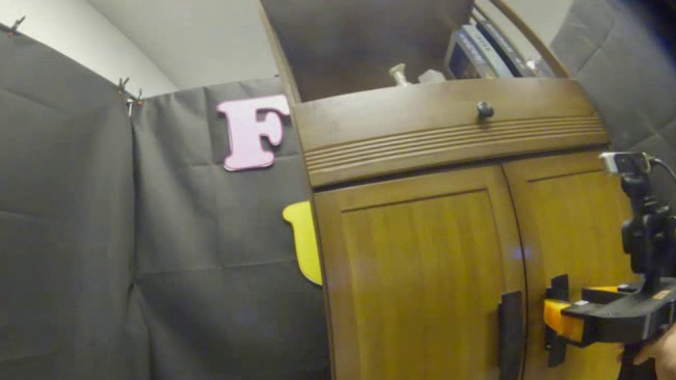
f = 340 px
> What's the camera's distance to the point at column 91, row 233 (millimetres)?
854mm
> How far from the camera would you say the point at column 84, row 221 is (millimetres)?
839mm
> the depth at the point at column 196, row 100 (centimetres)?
122.2cm
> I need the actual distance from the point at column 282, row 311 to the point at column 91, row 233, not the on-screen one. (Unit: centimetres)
70.9cm
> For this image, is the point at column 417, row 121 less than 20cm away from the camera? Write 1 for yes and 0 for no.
0
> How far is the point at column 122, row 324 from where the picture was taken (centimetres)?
84.6cm
